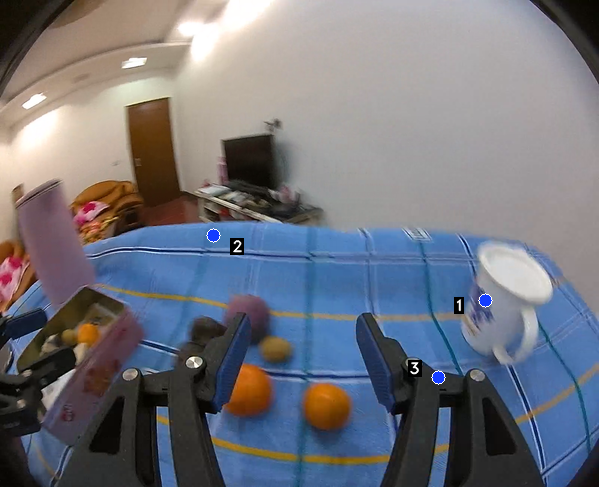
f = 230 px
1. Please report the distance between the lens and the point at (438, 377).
Roughly 0.2 feet
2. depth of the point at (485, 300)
Roughly 0.6 feet
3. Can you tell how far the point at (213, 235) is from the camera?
Roughly 1.1 feet
